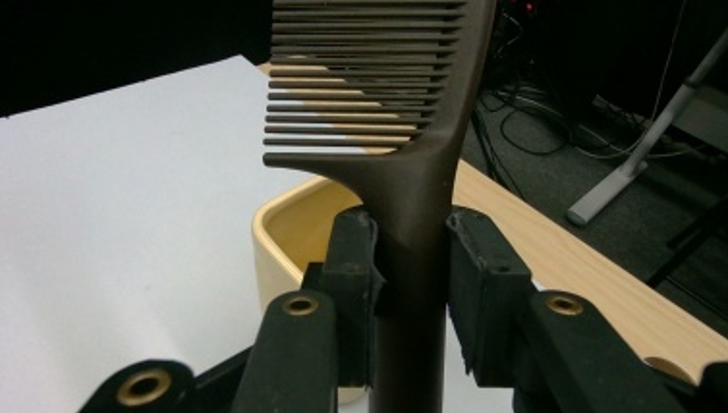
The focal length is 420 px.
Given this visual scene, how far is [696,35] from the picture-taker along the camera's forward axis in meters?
1.250

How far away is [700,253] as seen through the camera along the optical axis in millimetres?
1253

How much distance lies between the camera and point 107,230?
12.66 inches

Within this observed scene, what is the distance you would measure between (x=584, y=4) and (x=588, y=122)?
0.460 m

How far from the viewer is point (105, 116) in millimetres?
412

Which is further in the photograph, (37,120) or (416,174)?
(37,120)

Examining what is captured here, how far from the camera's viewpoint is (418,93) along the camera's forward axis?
3.34 inches

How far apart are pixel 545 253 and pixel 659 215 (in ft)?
4.196

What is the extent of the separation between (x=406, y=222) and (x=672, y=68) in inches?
65.69

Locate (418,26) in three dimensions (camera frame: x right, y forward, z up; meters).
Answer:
(0.011, 0.083, 0.036)

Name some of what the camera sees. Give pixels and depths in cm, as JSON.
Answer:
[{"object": "handle", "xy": [410, 265], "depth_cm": 8.6}]

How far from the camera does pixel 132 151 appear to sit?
1.259ft

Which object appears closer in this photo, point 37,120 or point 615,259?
point 37,120

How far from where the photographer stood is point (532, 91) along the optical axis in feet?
5.930

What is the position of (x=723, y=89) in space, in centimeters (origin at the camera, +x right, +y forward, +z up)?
(103.2, 118.0, 33.6)

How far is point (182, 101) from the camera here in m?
0.446

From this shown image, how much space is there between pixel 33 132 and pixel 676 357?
0.579m

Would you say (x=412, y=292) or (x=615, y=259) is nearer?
(x=412, y=292)
